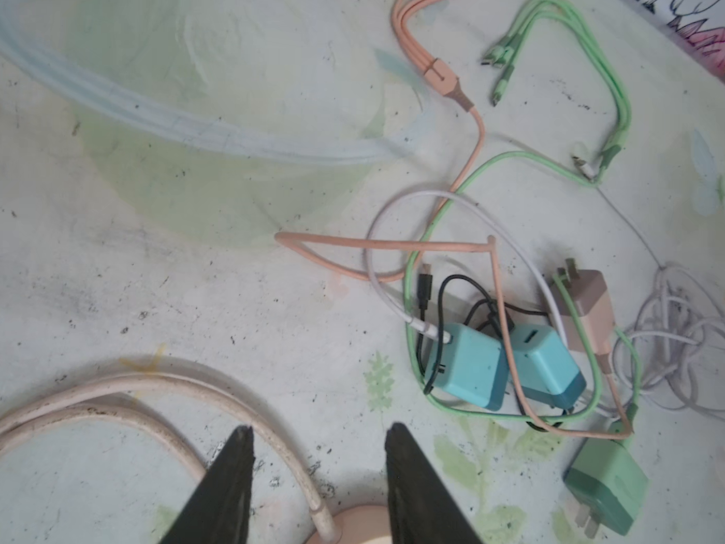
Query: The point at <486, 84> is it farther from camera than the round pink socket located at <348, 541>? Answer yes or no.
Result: Yes.
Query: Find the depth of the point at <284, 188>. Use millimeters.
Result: 217 millimeters.
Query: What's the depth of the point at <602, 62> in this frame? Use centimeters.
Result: 33.6 centimeters.
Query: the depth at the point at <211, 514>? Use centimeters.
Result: 6.6 centimeters.
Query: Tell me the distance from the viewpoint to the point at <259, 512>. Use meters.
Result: 0.205 meters.
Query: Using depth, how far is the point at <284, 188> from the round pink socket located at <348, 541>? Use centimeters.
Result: 19.3 centimeters.
